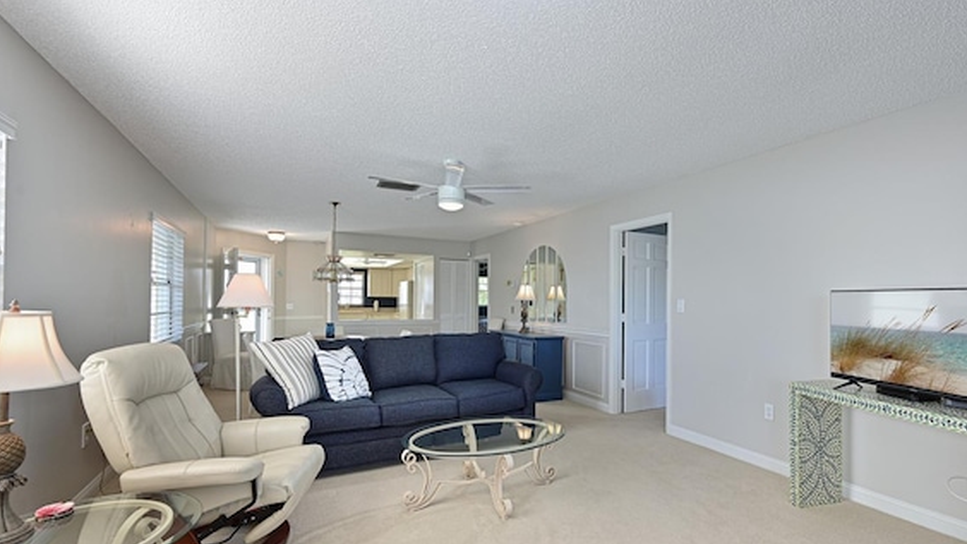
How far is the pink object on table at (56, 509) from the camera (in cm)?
159.8
